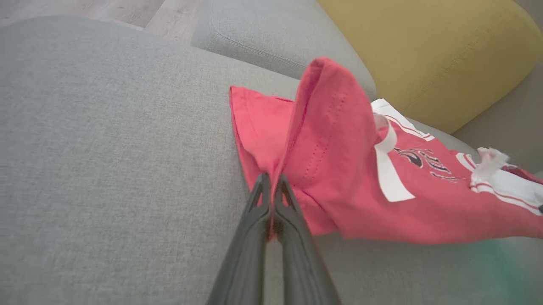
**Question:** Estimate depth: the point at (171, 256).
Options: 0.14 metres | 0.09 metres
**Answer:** 0.14 metres

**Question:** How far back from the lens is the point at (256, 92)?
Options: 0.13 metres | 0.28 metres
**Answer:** 0.28 metres

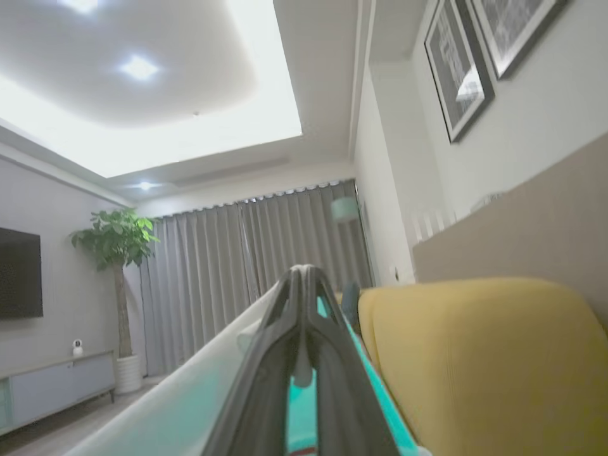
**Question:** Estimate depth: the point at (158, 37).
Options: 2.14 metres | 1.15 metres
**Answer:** 2.14 metres

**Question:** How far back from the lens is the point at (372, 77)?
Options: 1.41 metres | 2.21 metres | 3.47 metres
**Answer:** 2.21 metres

